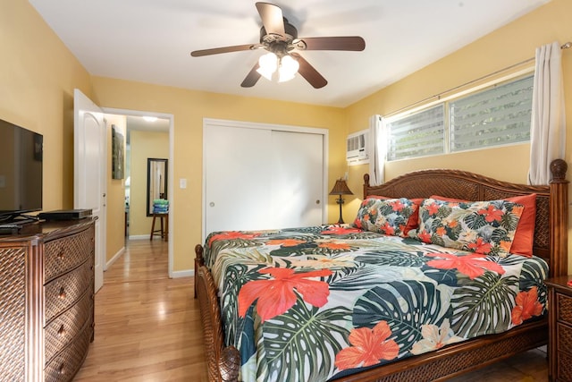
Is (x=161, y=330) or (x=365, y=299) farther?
(x=161, y=330)

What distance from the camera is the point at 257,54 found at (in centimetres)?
264

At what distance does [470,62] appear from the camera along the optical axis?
2402 millimetres

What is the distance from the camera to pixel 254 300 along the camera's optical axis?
1.12m

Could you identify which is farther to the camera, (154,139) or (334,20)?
(154,139)

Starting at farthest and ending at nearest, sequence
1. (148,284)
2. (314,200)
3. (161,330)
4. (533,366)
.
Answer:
1. (314,200)
2. (148,284)
3. (161,330)
4. (533,366)

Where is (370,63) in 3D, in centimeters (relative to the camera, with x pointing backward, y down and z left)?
(-280, -133, -88)

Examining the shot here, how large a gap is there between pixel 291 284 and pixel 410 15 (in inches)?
84.5

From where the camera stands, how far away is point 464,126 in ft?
8.18

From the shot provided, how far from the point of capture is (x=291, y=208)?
4.13m

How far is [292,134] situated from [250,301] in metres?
3.28

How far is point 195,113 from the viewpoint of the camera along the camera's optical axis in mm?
3564

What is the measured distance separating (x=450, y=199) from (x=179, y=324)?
8.49 ft

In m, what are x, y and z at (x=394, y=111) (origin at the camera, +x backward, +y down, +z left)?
(-3.25, -0.96, -1.31)

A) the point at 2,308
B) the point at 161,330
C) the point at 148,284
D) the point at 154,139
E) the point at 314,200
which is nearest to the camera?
the point at 2,308

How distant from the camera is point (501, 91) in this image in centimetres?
219

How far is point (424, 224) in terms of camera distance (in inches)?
87.6

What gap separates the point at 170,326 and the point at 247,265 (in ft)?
4.15

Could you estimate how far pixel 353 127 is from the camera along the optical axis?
4.12 m

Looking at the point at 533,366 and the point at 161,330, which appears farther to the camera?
the point at 161,330

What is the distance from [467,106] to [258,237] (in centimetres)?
223

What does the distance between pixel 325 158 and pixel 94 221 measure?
3160 millimetres

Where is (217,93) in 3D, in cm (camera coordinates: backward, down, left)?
(-365, -132, 93)
